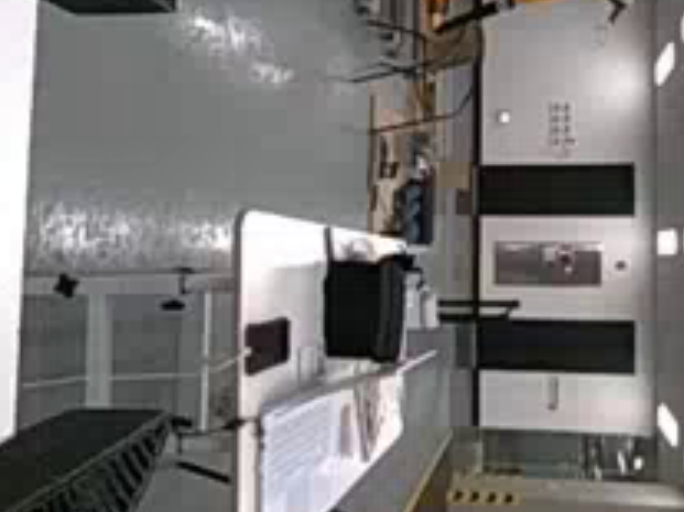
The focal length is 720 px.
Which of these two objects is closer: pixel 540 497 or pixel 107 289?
pixel 107 289

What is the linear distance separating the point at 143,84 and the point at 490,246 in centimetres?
796.8

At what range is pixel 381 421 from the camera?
6.415 ft

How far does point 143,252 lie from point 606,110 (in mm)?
8270

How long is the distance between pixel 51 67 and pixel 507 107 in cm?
842.3

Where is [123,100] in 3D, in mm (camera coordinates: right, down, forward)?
(-604, -439, 2073)

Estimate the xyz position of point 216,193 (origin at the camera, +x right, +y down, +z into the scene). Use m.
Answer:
(-0.439, -0.228, 2.628)

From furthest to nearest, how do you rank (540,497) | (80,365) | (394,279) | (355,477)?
(540,497) > (80,365) > (355,477) > (394,279)

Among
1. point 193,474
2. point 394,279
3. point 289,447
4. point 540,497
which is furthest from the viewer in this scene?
point 540,497

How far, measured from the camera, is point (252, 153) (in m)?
2.92

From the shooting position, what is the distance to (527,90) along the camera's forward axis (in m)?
9.43

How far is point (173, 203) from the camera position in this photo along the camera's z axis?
235.3 cm

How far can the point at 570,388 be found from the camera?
946.2cm

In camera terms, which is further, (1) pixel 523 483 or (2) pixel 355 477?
(1) pixel 523 483

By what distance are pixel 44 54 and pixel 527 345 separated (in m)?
8.67

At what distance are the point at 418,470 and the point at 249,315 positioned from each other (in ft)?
20.14

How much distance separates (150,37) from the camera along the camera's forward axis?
218.9 centimetres

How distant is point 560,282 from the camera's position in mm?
9421

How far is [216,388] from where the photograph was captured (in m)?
2.65

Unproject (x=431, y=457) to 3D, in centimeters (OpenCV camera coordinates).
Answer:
(95.4, 210.7, 755.4)

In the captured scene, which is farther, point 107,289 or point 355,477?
point 355,477

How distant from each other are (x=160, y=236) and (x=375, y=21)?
2.68 metres

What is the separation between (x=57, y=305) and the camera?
5.940 feet
